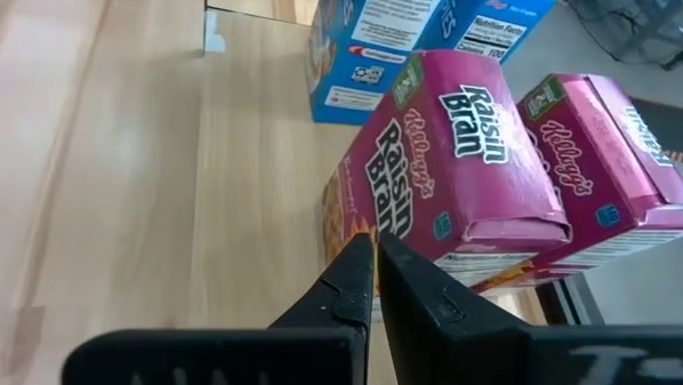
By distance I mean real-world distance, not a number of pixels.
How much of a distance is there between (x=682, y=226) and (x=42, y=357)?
291 millimetres

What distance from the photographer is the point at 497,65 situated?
0.134 meters

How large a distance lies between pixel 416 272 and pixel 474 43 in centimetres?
18.5

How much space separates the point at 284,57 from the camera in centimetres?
28.2

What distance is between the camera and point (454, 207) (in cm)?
10.9

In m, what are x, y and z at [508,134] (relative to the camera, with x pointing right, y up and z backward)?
(0.053, 0.018, -0.116)

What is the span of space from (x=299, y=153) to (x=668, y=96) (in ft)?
10.398

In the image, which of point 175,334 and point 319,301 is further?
point 319,301

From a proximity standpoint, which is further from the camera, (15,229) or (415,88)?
(15,229)

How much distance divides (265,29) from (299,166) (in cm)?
12.7

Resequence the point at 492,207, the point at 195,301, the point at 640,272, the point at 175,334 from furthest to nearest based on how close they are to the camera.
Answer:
the point at 640,272 → the point at 195,301 → the point at 492,207 → the point at 175,334

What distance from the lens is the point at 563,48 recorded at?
228.2 centimetres

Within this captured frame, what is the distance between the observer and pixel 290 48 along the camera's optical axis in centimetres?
28.8

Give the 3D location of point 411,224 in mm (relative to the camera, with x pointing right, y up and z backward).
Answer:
(24, -11, -128)

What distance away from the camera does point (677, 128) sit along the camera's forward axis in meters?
2.249

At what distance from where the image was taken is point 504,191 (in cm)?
10.6

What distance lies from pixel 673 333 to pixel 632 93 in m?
2.954

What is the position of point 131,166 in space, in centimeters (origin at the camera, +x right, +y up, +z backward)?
(-14.1, 1.8, -25.1)

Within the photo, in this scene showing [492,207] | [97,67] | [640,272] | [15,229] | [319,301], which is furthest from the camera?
[640,272]

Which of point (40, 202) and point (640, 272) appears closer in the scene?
point (40, 202)

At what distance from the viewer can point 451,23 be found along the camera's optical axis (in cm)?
22.1

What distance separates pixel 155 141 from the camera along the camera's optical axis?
265 millimetres

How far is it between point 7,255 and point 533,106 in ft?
0.927
